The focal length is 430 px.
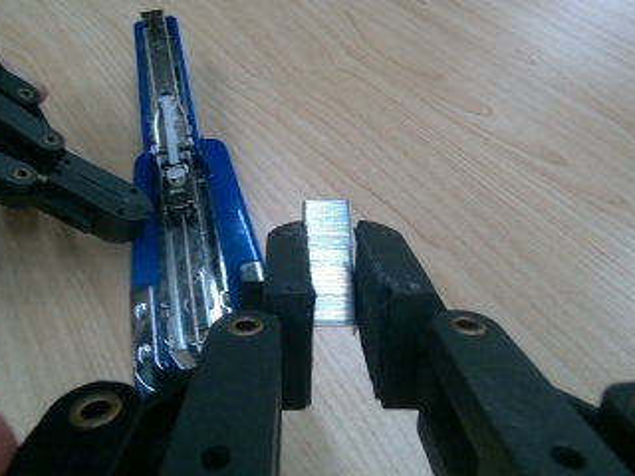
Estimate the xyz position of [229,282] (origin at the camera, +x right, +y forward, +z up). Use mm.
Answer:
(-35, 167, -17)

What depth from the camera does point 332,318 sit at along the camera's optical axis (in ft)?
0.30

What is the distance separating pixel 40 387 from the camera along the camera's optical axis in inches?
6.30

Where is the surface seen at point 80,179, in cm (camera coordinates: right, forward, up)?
(-9.2, 16.3, 2.3)

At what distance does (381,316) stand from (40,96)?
0.18 meters

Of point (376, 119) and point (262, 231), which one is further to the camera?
point (376, 119)

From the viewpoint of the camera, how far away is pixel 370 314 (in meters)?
0.08

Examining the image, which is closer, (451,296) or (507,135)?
(451,296)

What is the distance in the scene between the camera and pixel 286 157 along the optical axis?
232 millimetres

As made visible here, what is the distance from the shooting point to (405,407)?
0.261 ft

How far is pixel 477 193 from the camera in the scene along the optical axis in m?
0.22

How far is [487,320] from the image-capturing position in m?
0.07

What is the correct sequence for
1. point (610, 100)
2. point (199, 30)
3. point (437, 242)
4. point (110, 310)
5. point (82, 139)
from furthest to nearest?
point (199, 30)
point (610, 100)
point (82, 139)
point (437, 242)
point (110, 310)

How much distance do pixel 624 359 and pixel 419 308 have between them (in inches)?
5.69

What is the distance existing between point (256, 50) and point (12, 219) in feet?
0.60

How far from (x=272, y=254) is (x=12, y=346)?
0.15 metres

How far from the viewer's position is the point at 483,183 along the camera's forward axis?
22.2cm
